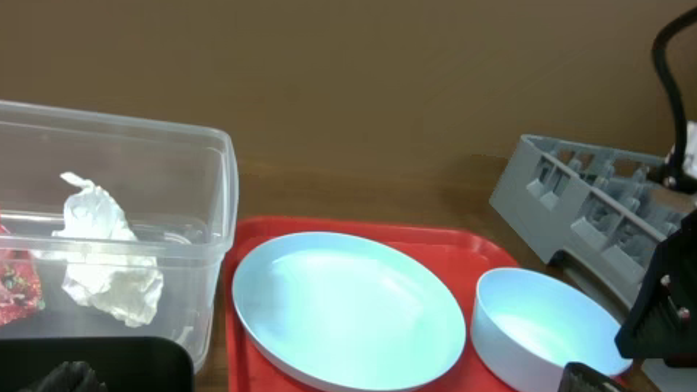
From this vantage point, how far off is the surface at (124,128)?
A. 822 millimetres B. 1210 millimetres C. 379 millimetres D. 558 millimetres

C. 379 millimetres

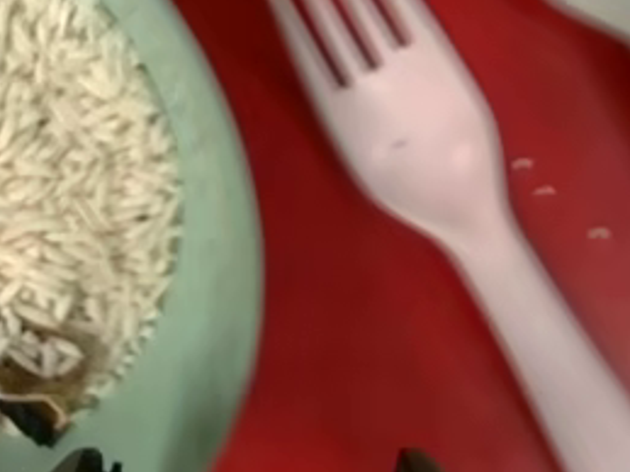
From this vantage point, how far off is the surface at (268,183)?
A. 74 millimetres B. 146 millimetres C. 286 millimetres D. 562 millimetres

B. 146 millimetres

